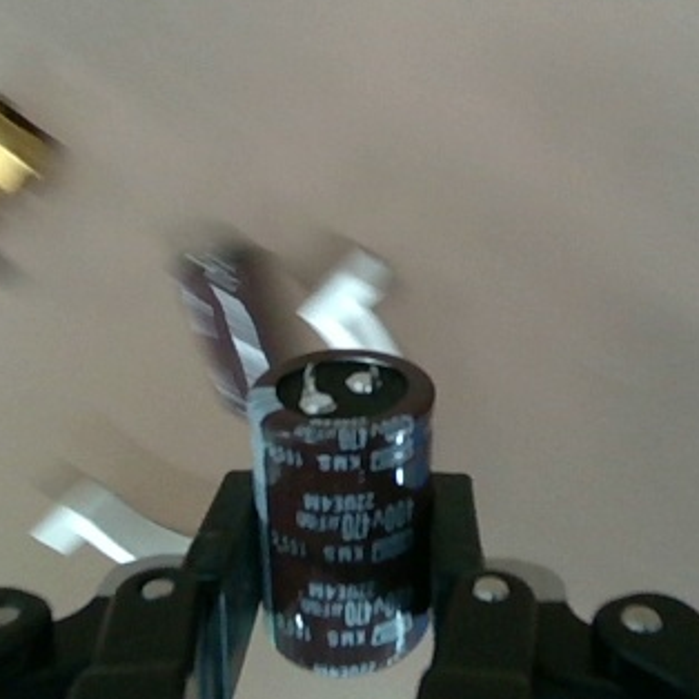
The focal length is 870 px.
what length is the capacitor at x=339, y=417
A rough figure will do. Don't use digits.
fifty-four millimetres
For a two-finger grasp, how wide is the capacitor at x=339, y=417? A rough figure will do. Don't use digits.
twenty-eight millimetres
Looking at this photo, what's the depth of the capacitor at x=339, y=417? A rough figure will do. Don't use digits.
one hundred thirty-nine millimetres
